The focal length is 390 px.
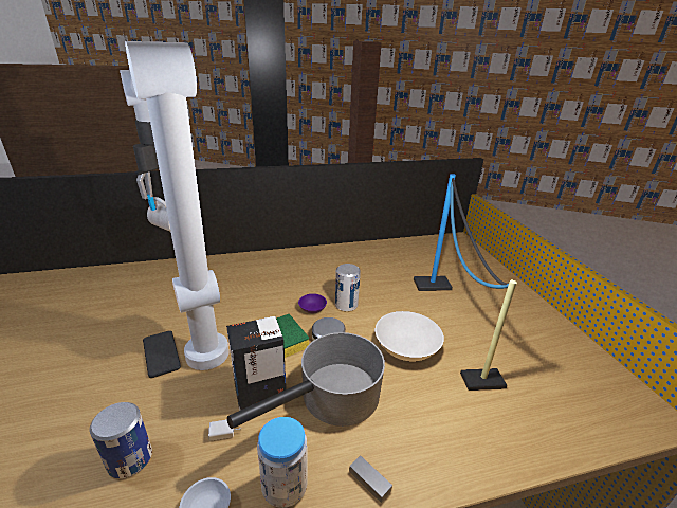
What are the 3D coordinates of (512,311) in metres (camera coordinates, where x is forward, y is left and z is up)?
(1.109, -0.499, -0.165)

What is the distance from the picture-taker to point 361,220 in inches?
55.55

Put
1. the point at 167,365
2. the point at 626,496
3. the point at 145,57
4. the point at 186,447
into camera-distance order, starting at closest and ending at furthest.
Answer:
the point at 145,57 → the point at 186,447 → the point at 167,365 → the point at 626,496

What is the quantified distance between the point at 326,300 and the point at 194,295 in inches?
15.59

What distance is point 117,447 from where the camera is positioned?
2.036ft

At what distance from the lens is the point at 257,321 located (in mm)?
772

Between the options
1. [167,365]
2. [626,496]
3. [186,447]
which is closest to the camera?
[186,447]

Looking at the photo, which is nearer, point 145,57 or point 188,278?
point 145,57

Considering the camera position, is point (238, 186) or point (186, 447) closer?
point (186, 447)

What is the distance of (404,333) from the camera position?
1.00 meters

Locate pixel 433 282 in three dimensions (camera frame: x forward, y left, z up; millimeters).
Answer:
(1198, -293, -87)

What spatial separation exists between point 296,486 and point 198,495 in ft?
0.56

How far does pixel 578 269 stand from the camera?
103.7 cm

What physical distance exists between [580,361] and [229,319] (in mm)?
893

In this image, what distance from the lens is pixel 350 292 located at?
104.7 cm

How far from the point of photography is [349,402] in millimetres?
730

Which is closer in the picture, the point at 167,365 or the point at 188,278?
the point at 188,278

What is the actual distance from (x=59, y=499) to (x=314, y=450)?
42.1cm

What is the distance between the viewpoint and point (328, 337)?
0.86 meters

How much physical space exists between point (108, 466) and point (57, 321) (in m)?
0.53

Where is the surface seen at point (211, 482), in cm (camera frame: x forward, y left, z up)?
(64.5, 21.2, -38.0)

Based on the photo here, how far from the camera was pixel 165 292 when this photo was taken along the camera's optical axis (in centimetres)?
113.0

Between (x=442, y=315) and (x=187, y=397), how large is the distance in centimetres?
67.7
